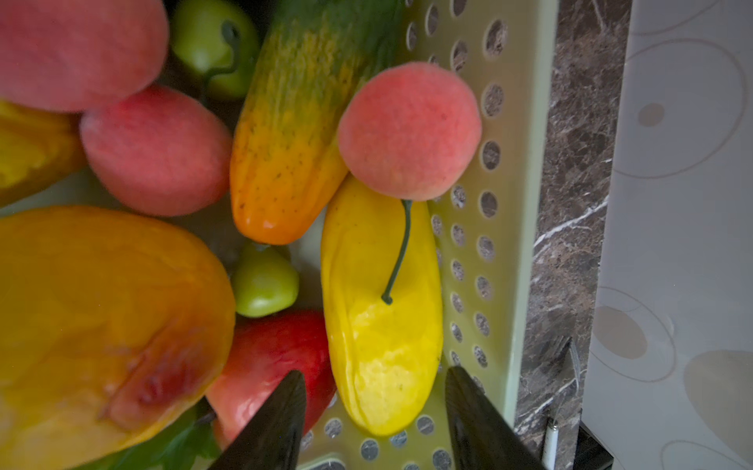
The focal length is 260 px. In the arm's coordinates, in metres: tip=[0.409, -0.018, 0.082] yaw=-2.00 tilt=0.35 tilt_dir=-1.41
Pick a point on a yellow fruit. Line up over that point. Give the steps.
Yellow fruit: pixel (119, 304)
Spot straight below the gripper: (364, 358)
Offset right in the picture ≈ -0.067 m
Offset up in the picture ≈ 0.040 m
Picture right, in the arm's axes = (cos(yaw), sin(yaw)) = (cos(-2.00), sin(-2.00)) = (-0.416, -0.909)
Picture up, in the arm's axes = (-sin(yaw), cos(yaw)) = (0.909, -0.416)
Move = offset right * picture right + offset up * picture up = -0.067 * (-0.416, -0.909) + 0.040 * (0.909, -0.416) = (0.064, 0.044) m
Target = tip + move = (0.409, -0.018) + (0.064, 0.044) = (0.473, 0.026) m
Length of the move = sqrt(0.064^2 + 0.044^2) = 0.078 m
Lined up already (within 0.02 m)? 0.078 >= 0.02, so no
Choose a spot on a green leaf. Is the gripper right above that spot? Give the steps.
Green leaf: pixel (184, 441)
Spot straight below the gripper: (364, 358)
Offset right in the picture ≈ -0.072 m
Offset up in the picture ≈ -0.030 m
Picture right, in the arm's axes = (cos(yaw), sin(yaw)) = (cos(-2.00), sin(-2.00)) = (-0.416, -0.909)
Picture up, in the arm's axes = (-sin(yaw), cos(yaw)) = (0.909, -0.416)
Move = offset right * picture right + offset up * picture up = -0.072 * (-0.416, -0.909) + (-0.030) * (0.909, -0.416) = (0.003, 0.078) m
Target = tip + move = (0.409, -0.018) + (0.003, 0.078) = (0.412, 0.060) m
Length of the move = sqrt(0.003^2 + 0.078^2) = 0.078 m
Lined up (within 0.02 m)? 0.078 >= 0.02, so no
